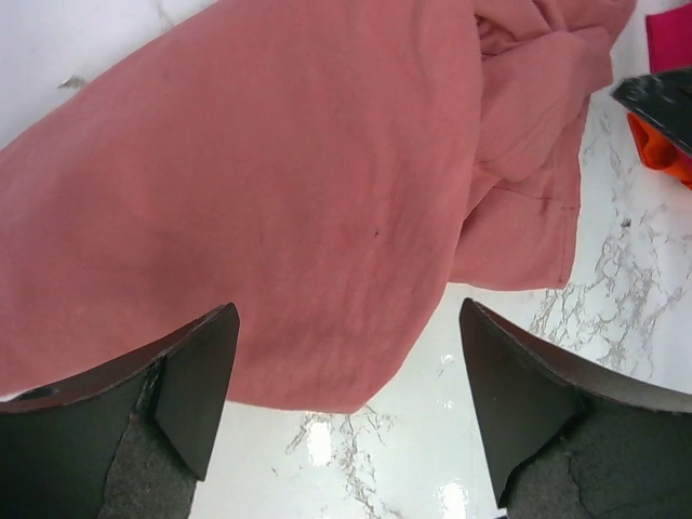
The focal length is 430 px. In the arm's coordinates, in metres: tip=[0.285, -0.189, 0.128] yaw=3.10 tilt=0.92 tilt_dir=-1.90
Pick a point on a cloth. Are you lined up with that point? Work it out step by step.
Cloth: at (306, 162)
Where the gripper would land if lowered vertically: (295, 295)
Error right in the picture ~ 0.006 m
Error up in the picture ~ 0.069 m
Picture right, in the arm's axes = (cos(yaw), sin(yaw)) = (cos(3.10), sin(3.10)) = (-0.999, 0.042)
Picture up, in the arm's axes = (-sin(yaw), cos(yaw)) = (-0.042, -0.999)
Move = error right * picture right + error up * picture up = 0.006 * (-0.999, 0.042) + 0.069 * (-0.042, -0.999) = (-0.009, -0.069) m
Goal = tip + move = (0.285, -0.189) + (-0.009, -0.069) = (0.276, -0.258) m
Distance to move = sqrt((-0.009)**2 + (-0.069)**2) = 0.070 m
Lined up (within 0.02 m)? 0.070 >= 0.02, so no
